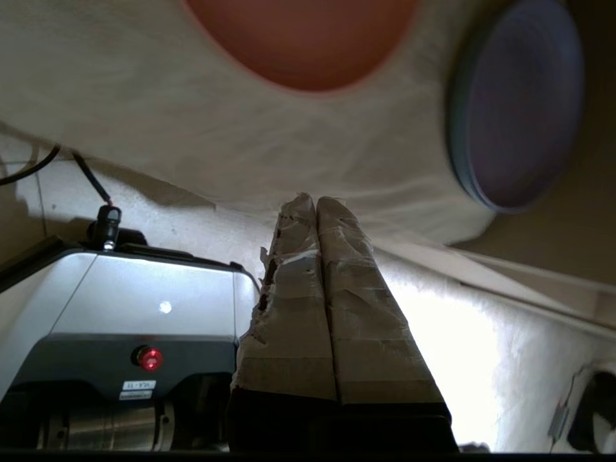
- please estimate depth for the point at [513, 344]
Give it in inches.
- That's 73.5 inches.
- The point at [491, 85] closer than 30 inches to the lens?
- Yep.
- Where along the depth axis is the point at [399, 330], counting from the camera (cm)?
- Around 8.8 centimetres.
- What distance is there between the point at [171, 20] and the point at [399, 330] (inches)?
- Straight line: 7.5 inches.
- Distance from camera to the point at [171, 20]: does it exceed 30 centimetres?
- Nope.
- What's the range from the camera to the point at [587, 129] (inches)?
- The point at [587, 129] sits about 18.1 inches away.
